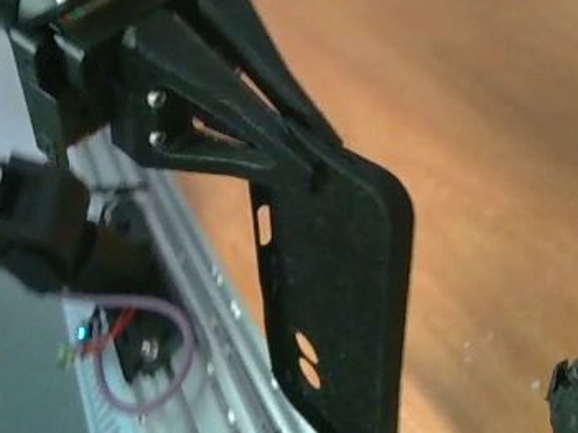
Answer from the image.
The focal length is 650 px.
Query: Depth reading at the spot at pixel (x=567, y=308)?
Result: 0.333 metres.
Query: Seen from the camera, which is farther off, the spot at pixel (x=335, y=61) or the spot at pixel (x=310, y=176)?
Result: The spot at pixel (x=335, y=61).
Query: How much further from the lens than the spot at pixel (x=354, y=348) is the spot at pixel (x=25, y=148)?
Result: 0.539 metres.
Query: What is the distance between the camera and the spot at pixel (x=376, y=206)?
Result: 0.194 metres.
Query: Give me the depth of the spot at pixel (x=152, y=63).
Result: 0.211 metres.
